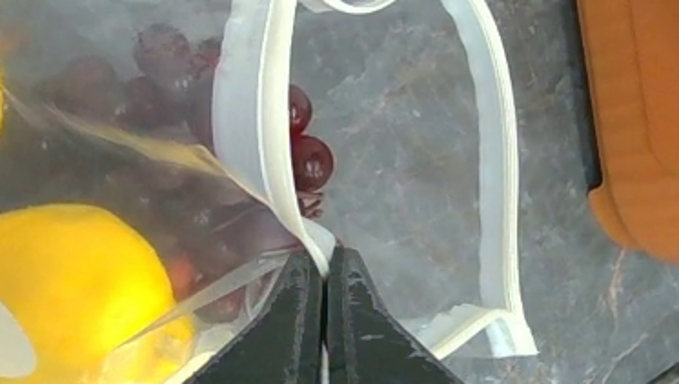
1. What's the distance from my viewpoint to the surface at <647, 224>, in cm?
50.6 centimeters
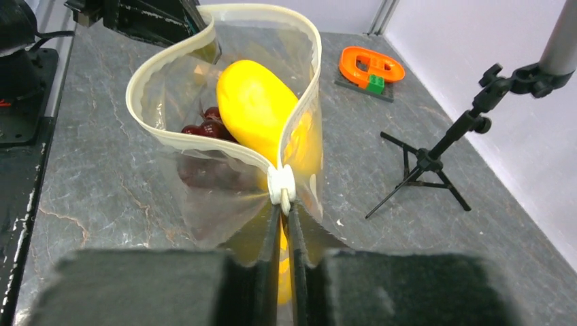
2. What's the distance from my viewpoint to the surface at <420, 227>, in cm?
42.8 centimeters
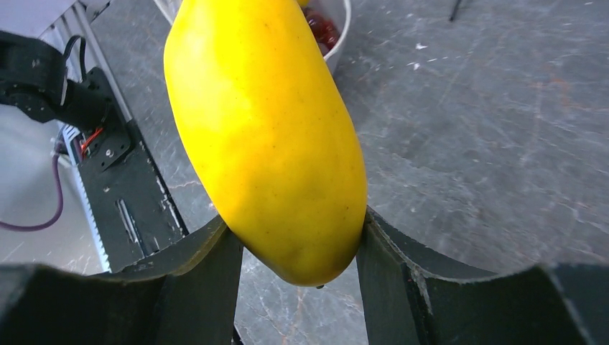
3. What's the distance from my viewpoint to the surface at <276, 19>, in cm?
8.7 centimeters
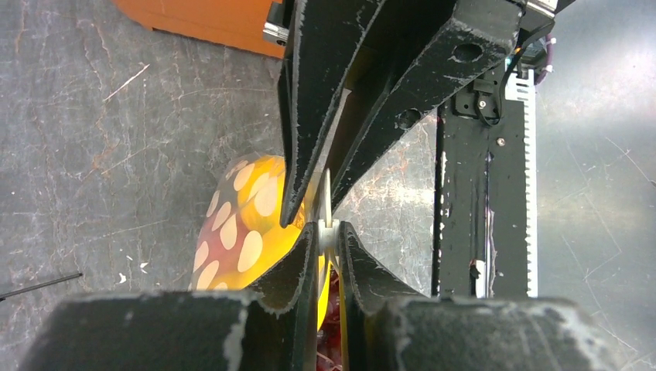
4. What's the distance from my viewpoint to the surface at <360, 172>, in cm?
13.9 centimeters
